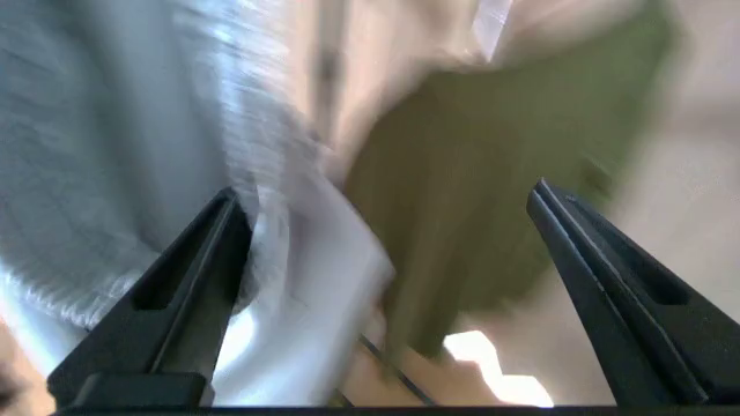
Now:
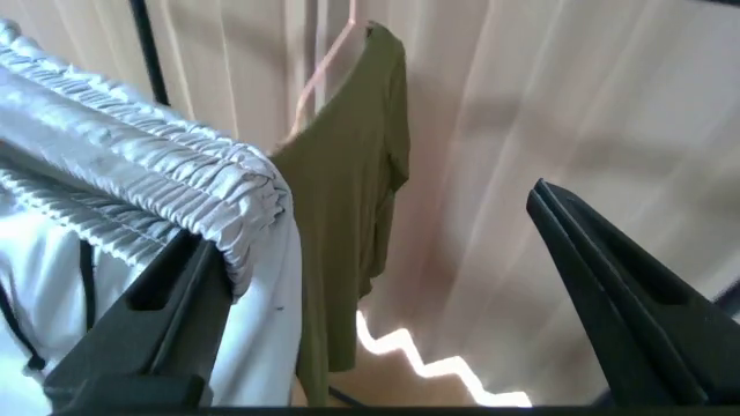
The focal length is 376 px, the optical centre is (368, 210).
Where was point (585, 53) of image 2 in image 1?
out of view
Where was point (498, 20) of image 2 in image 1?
out of view
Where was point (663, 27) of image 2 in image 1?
out of view
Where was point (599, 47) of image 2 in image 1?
out of view
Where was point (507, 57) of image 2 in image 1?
out of view
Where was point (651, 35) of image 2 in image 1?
out of view
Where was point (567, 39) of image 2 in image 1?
out of view
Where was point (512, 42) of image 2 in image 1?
out of view
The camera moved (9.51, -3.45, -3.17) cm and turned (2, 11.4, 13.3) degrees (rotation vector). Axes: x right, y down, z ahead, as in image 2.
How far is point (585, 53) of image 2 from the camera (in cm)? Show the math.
In image 1: out of view, so can't triangulate
Depth by eye ≈ 49.5 cm
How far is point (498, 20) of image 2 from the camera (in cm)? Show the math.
In image 1: out of view, so can't triangulate
Depth by eye ≈ 50.3 cm
